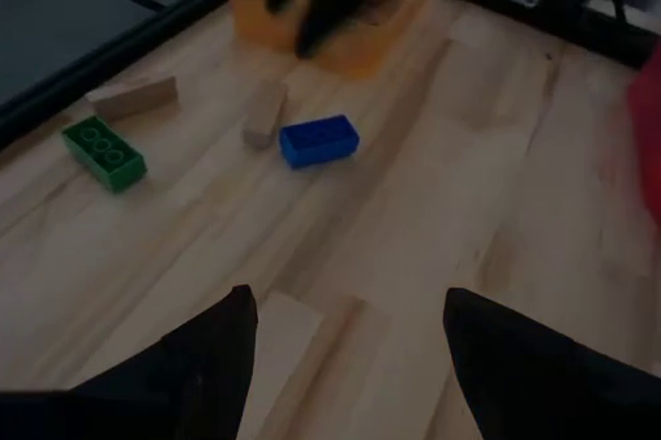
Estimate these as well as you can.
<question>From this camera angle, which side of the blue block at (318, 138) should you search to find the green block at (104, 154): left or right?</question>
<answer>Left</answer>
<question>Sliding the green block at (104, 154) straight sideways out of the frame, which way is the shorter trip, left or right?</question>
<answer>Left</answer>
